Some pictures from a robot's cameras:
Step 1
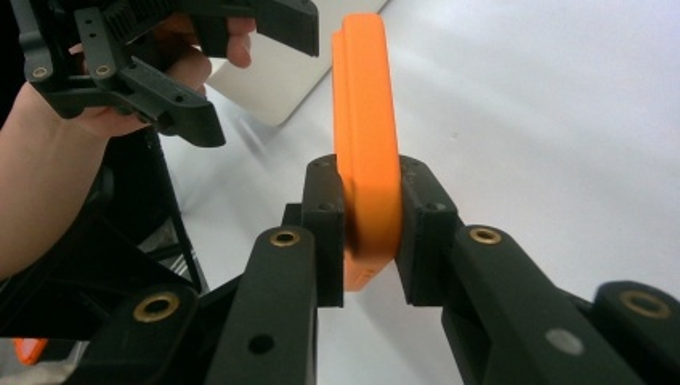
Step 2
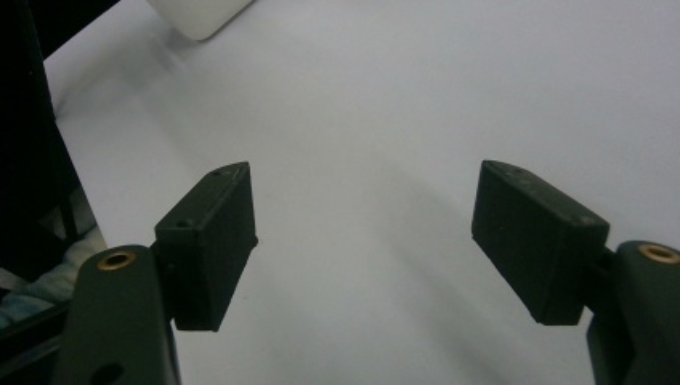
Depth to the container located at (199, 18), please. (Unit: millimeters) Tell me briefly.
The container located at (199, 18) sits 310mm from the camera.
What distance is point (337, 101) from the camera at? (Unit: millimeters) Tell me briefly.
Looking through the camera, point (337, 101) is about 230mm away.
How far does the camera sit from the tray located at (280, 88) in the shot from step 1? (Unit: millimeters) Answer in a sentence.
The distance from the camera to the tray located at (280, 88) in the shot from step 1 is 339mm.
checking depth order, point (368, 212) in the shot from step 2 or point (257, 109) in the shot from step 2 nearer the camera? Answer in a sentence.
Of point (368, 212) in the shot from step 2 and point (257, 109) in the shot from step 2, the camera is closer to point (368, 212) in the shot from step 2.
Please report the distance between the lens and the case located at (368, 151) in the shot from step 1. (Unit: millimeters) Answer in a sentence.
From the lens, the case located at (368, 151) in the shot from step 1 is about 101mm away.
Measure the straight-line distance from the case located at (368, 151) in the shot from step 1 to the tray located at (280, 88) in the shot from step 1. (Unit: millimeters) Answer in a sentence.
The Euclidean distance from the case located at (368, 151) in the shot from step 1 to the tray located at (280, 88) in the shot from step 1 measures 263mm.
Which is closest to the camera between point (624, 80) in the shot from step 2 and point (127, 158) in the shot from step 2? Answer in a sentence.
Out of point (624, 80) in the shot from step 2 and point (127, 158) in the shot from step 2, closest to the camera is point (624, 80) in the shot from step 2.
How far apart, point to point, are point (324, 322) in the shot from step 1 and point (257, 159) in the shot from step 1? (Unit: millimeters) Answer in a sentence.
The segment joining point (324, 322) in the shot from step 1 and point (257, 159) in the shot from step 1 has a length of 195mm.
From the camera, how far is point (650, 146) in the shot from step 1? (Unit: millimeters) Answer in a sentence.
Point (650, 146) in the shot from step 1 appears at a camera distance of 184mm.
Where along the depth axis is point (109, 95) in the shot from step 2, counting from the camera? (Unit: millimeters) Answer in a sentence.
The camera sees point (109, 95) in the shot from step 2 at a depth of 347mm.
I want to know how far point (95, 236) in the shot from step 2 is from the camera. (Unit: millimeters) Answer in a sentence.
In camera coordinates, point (95, 236) in the shot from step 2 has a depth of 318mm.
